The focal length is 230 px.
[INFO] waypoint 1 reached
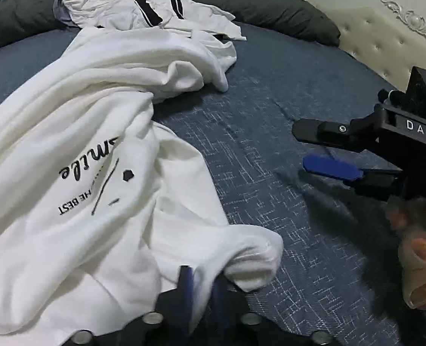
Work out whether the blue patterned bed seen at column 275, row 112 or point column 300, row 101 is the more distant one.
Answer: point column 300, row 101
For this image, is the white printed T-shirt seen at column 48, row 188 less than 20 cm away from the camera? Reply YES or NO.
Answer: YES.
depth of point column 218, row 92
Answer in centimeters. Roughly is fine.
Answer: 29
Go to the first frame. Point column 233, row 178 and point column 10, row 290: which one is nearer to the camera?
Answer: point column 10, row 290
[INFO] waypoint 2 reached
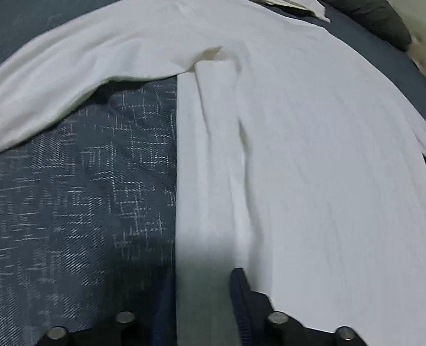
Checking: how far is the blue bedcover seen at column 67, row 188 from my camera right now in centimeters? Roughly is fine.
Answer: 12
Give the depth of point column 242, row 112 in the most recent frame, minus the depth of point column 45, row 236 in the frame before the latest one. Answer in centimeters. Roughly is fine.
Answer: 8
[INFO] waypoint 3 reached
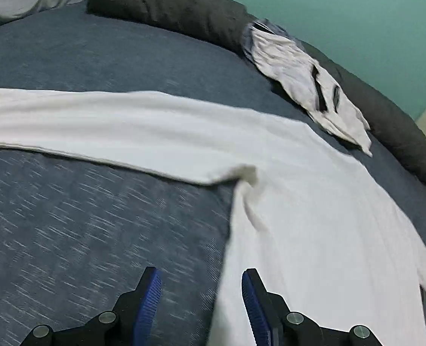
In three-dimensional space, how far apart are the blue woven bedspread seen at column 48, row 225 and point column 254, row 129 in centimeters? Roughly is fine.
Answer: 30
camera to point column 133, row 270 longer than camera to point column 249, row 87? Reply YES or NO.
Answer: NO.
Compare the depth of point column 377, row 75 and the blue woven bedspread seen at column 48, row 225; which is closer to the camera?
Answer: blue woven bedspread seen at column 48, row 225
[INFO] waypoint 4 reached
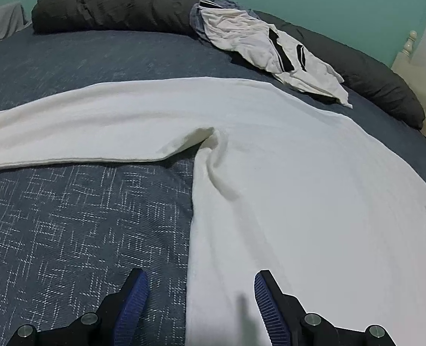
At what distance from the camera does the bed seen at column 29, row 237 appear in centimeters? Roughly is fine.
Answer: 12
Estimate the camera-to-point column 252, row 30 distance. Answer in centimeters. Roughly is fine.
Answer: 60
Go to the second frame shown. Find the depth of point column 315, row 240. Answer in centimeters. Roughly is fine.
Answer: 15
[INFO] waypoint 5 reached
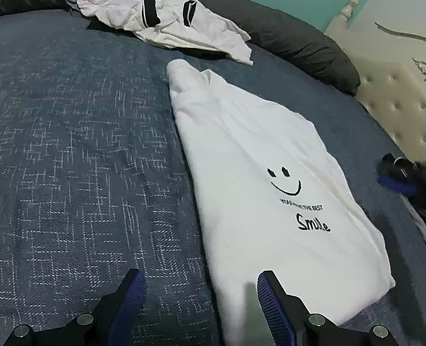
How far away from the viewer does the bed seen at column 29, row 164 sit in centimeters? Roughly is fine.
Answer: 13
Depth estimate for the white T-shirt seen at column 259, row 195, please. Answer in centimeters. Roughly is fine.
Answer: 19
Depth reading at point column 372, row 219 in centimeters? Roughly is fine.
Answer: 31
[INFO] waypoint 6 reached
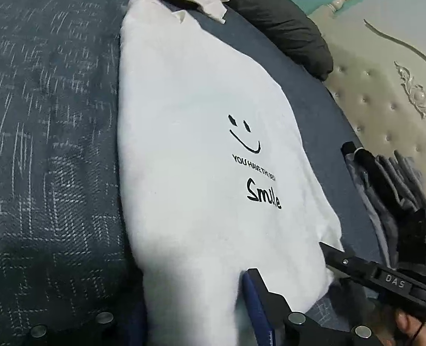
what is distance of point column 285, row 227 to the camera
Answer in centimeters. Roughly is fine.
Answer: 17
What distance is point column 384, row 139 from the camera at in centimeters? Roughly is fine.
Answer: 75
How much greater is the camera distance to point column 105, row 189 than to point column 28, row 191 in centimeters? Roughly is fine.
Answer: 3
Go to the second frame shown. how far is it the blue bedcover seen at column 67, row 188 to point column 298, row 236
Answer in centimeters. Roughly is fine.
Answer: 15
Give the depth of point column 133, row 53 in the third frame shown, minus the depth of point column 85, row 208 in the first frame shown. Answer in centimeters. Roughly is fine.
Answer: 29
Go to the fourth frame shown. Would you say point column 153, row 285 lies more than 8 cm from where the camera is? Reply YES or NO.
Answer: YES.
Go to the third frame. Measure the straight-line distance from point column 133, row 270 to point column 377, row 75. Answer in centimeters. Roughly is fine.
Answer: 136
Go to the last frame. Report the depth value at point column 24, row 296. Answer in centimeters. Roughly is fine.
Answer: 6
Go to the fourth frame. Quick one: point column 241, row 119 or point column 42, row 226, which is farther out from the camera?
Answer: point column 241, row 119
